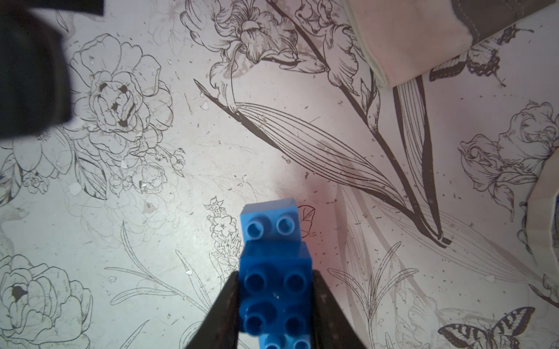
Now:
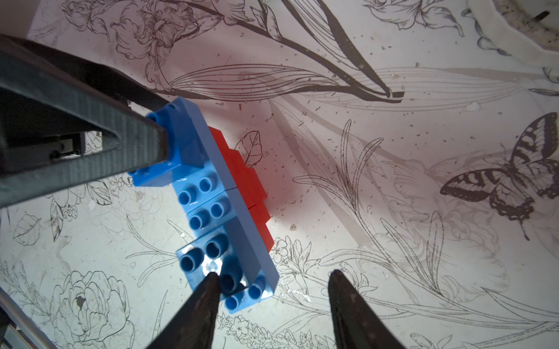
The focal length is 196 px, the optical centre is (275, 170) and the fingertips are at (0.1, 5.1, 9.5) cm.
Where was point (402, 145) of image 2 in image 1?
[429, 282]
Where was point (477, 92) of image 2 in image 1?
[498, 269]
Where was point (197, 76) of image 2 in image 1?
[273, 116]
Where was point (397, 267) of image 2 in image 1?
out of view
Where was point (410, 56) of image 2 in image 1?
[469, 215]
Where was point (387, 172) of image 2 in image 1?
[408, 299]
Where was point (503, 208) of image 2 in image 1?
out of view
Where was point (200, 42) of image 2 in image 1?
[292, 80]
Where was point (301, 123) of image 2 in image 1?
[358, 222]
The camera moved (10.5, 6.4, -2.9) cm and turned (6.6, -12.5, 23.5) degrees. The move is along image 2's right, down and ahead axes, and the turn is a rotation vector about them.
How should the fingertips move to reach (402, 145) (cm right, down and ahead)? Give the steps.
Same point in image 1: (429, 282)
Lens distortion: small
With the camera's turn undone = (429, 282) rotated by (-6.6, 12.5, -23.5) degrees = (583, 241)
Shift in x = 583 - 402 = 181 px
Pixels from centre = 583 - 275 = 308 px
Depth = (focal length * move right - pixels from centre * move ahead) / shift = (196 * 10.5 - 308 * (-2.9)) / 181 = (2058 - (-893.2)) / 181 = 2951.2 / 181 = 16.3 cm
Right of the camera = (x - centre x) * depth / focal length = (402 - 275) * 16.3 / 196 = 10.6 cm
Down from the camera = (y - centre y) * depth / focal length = (145 - 170) * 16.3 / 196 = -2.1 cm
Offset = (right, down, depth) - fingertips = (10.6, -2.1, 16.3) - (0.1, 5.1, 9.5) = (10.5, -7.2, 6.8) cm
Between the fingers? no
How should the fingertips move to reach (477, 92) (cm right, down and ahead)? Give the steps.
Same point in image 1: (498, 269)
Lens distortion: small
With the camera's turn undone = (498, 269) rotated by (-6.6, 12.5, -23.5) degrees = (691, 188)
Shift in x = 691 - 477 = 214 px
Pixels from centre = 691 - 275 = 416 px
Depth = (focal length * move right - pixels from centre * move ahead) / shift = (196 * 10.5 - 416 * (-2.9)) / 214 = (2058 - (-1206.4)) / 214 = 3264.4 / 214 = 15.3 cm
Right of the camera ≈ 15.9 cm
Down from the camera ≈ -5.7 cm
Offset = (right, down, depth) - fingertips = (15.9, -5.7, 15.3) - (0.1, 5.1, 9.5) = (15.8, -10.8, 5.8) cm
Between the fingers? no
